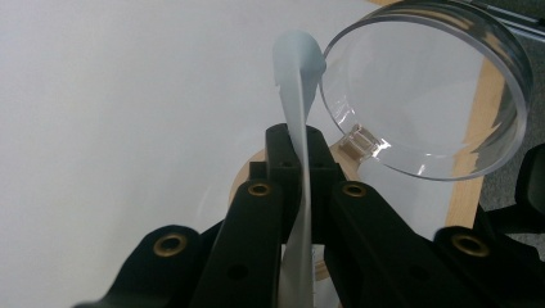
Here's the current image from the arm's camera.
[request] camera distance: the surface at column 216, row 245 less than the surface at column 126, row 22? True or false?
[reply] True
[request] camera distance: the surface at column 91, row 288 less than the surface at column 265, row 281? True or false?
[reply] False
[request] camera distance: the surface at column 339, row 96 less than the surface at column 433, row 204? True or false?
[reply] True
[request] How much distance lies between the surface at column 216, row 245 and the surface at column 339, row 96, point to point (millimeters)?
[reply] Roughly 104 millimeters.
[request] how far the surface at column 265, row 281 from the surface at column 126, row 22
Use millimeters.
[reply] Around 321 millimeters, point to point.
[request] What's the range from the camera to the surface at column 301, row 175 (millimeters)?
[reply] It's roughly 89 millimeters from the lens.
